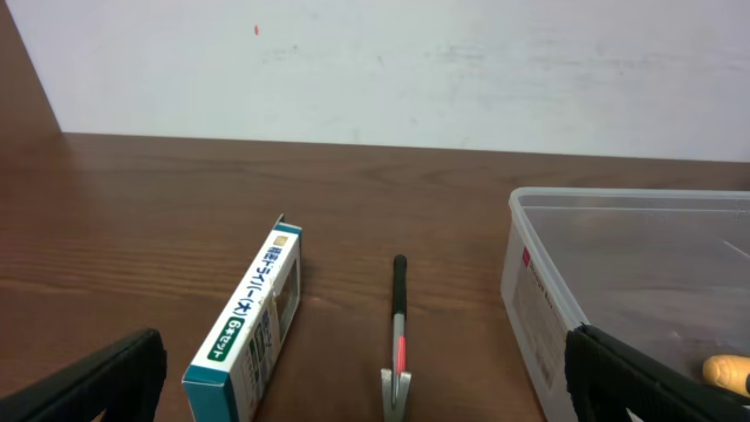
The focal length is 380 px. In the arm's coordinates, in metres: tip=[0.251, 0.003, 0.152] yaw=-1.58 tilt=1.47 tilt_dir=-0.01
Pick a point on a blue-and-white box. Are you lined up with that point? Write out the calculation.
Blue-and-white box: pixel (232, 340)
Going straight down, the gripper lands: below the picture
Gap right in the picture ~ -0.074 m
Gap up in the picture ~ 0.072 m
Picture right, in the arm's axes = (cos(yaw), sin(yaw)) = (cos(-1.58), sin(-1.58)) = (-0.009, -1.000)
Picture up, in the arm's axes = (-sin(yaw), cos(yaw)) = (1.000, -0.009)
Move = gap right * picture right + gap up * picture up = -0.074 * (-0.009, -1.000) + 0.072 * (1.000, -0.009) = (0.073, 0.073) m
Goal = tip + move = (0.251, 0.003) + (0.073, 0.073) = (0.324, 0.076) m
Length of the move = sqrt(0.073**2 + 0.073**2) = 0.103 m
Lined up (within 0.02 m)? 0.103 >= 0.02, so no
